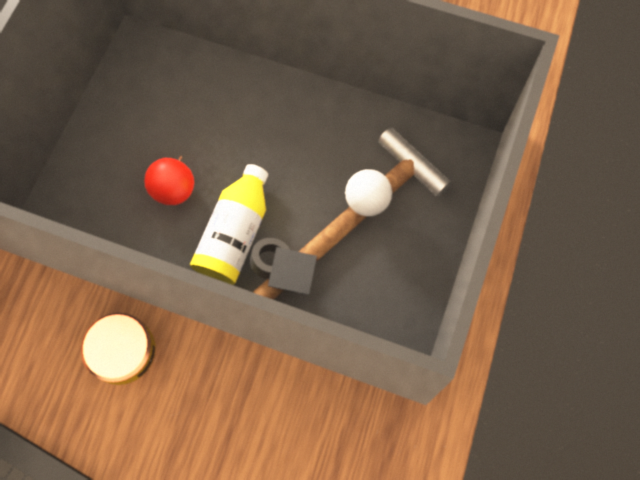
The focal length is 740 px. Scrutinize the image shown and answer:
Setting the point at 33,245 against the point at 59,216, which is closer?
the point at 33,245

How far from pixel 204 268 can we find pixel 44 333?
0.743ft

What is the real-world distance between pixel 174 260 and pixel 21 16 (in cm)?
34.3

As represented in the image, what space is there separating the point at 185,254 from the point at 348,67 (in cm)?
33.4

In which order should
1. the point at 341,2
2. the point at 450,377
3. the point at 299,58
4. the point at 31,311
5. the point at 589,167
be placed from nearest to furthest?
the point at 450,377 < the point at 341,2 < the point at 31,311 < the point at 299,58 < the point at 589,167

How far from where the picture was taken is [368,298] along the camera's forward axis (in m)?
0.941

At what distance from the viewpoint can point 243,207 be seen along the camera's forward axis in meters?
0.922

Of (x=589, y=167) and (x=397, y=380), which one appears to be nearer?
(x=397, y=380)

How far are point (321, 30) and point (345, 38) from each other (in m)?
0.033

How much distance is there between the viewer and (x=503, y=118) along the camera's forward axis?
0.980 m

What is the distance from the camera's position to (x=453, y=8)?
825 millimetres

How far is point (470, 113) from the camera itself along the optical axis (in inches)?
39.30

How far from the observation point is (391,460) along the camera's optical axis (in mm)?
879

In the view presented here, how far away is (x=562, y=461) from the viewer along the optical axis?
150.5 centimetres

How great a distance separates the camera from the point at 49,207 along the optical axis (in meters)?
0.990

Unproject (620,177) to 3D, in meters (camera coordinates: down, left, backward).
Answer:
(-0.145, -0.696, -1.707)

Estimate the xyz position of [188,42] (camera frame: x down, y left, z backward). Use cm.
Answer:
(-28.7, 19.1, -107.0)
